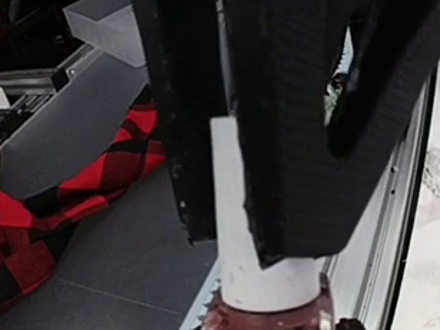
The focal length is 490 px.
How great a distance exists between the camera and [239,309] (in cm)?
7.7

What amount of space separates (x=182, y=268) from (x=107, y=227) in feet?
0.309

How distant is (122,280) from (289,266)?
0.318 meters

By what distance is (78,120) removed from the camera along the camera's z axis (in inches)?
23.60

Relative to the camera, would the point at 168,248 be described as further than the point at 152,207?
No

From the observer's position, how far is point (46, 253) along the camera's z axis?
393 millimetres

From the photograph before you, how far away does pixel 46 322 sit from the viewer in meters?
0.356

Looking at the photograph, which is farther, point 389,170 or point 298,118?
point 389,170

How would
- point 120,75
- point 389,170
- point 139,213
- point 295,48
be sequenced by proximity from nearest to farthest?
point 295,48, point 389,170, point 139,213, point 120,75

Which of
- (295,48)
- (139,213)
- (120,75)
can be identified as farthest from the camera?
(120,75)

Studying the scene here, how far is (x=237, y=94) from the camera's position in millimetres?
67

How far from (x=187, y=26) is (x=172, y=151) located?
0.021m

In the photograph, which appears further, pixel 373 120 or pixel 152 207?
pixel 152 207

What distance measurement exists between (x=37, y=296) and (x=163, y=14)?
357 mm

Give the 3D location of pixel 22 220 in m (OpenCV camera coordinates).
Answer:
(-0.172, 0.051, 0.409)

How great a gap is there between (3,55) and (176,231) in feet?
8.427

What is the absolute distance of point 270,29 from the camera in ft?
0.202

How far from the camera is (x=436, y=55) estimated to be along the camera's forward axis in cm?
8.1

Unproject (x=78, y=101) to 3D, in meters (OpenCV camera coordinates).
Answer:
(-0.192, -0.082, 0.646)

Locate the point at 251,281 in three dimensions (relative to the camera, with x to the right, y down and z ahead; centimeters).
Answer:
(0.5, 1.8, 7.5)

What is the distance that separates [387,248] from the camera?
1.066 feet

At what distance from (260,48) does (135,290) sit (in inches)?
12.79

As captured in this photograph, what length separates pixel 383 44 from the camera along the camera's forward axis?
80mm
